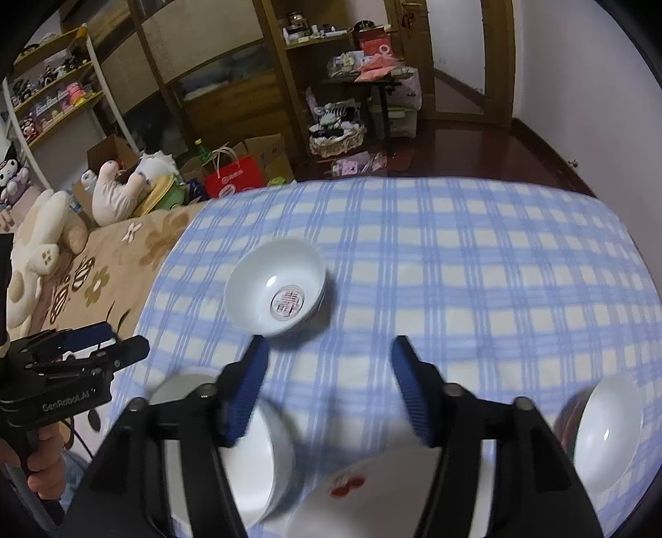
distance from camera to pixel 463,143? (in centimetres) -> Approximately 130.9 cm.
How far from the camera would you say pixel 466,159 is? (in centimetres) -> Approximately 119.4 cm.
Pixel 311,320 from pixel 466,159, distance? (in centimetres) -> Approximately 141.3 cm.
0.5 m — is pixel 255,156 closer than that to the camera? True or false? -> False.
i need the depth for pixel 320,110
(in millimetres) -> Approximately 1134 mm.
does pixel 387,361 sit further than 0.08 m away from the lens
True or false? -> True.
